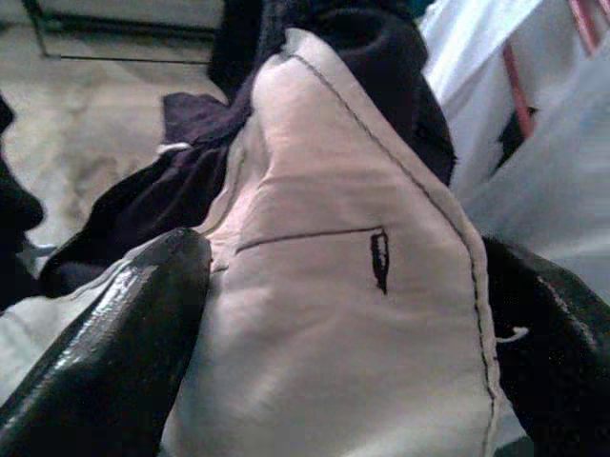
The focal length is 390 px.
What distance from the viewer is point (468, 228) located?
0.267ft

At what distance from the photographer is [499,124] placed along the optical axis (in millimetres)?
345

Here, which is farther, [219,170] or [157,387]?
[219,170]

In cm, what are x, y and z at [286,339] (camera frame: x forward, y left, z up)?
(7.4, 0.3, -2.2)

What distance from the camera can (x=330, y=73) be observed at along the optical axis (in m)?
0.098

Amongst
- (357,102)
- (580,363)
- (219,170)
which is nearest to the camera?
(580,363)

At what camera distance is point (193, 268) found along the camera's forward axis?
0.266 ft

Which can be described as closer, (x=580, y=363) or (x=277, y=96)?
(x=580, y=363)

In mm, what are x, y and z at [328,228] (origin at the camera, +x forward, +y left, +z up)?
(84, -5, -1)

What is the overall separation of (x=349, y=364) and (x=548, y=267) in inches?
1.71

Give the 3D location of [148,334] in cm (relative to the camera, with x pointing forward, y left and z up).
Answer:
(6.5, 2.6, -1.9)

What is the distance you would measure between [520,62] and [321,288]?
1.113ft

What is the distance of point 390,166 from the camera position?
0.087 meters

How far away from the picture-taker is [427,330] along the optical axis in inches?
3.06

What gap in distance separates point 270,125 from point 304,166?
0.061 ft

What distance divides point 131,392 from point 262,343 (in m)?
0.024

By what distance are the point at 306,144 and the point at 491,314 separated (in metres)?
0.056

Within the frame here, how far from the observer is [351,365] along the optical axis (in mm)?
74

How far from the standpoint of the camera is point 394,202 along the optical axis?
8.3cm

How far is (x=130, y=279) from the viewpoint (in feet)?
0.227

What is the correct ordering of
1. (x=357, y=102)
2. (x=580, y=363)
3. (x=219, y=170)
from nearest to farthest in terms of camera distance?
(x=580, y=363) → (x=357, y=102) → (x=219, y=170)

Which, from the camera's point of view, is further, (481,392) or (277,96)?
(277,96)

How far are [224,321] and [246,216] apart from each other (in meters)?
0.024
